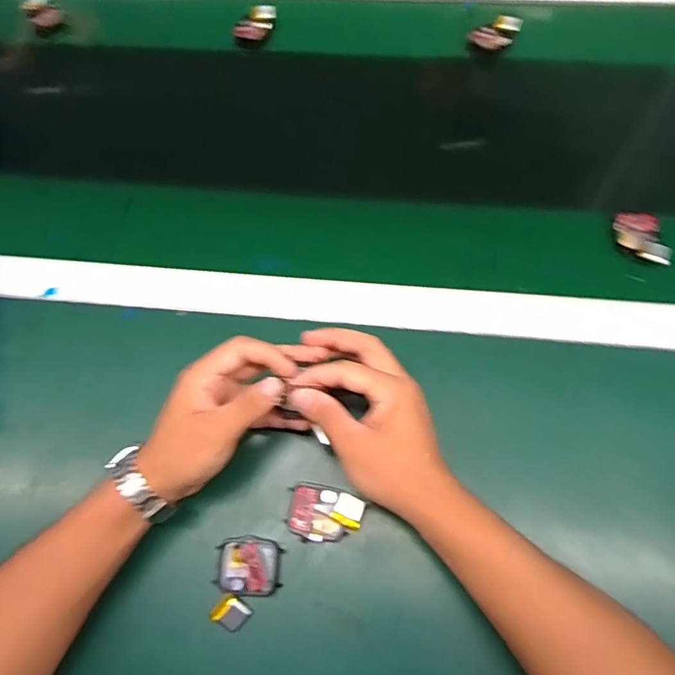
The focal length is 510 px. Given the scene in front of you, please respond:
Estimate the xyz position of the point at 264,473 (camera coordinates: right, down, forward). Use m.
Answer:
(-0.059, 0.111, 0.415)

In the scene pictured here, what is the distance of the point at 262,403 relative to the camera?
35.5 cm

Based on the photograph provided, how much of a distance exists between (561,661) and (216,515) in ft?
0.81

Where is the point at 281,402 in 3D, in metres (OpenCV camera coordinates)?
(-0.039, 0.046, 0.362)

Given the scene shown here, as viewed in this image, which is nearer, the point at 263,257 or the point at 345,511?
the point at 345,511

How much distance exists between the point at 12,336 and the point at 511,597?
0.45 metres

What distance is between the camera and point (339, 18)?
24.20 inches

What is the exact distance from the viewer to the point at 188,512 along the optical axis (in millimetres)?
393

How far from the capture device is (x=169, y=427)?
1.142 ft

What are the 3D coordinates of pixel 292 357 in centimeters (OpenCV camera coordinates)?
(-3.2, 1.5, 37.2)

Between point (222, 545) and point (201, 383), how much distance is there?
0.12 metres

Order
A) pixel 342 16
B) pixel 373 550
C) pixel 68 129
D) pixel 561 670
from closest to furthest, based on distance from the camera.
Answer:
pixel 561 670, pixel 373 550, pixel 342 16, pixel 68 129

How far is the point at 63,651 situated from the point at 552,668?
309 mm

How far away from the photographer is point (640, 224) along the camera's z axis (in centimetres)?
46.6

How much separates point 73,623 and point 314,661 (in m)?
0.16

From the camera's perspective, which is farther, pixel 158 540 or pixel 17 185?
pixel 17 185

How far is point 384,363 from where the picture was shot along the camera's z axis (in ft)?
1.22

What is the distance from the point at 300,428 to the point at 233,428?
0.06 meters

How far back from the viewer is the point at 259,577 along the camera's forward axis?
362 mm

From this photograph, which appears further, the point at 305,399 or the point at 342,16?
the point at 342,16

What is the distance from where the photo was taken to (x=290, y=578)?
1.220 feet

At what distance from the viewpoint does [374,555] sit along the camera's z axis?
372mm

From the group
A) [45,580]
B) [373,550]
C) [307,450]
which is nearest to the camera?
[45,580]
